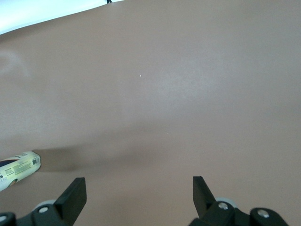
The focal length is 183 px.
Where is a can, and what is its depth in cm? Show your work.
Pixel: (18, 169)
Endpoints: (11, 157), (22, 178)
Apparent size = √((22 − 11)² + (178 − 157)²) = 24 px
True size ≈ 6.8 cm
Depth = focal length × true size / apparent size = 183 × 6.8 / 24 = 51.8 cm
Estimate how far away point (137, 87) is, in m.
0.571
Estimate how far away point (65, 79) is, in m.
0.576
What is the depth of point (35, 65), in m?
0.577
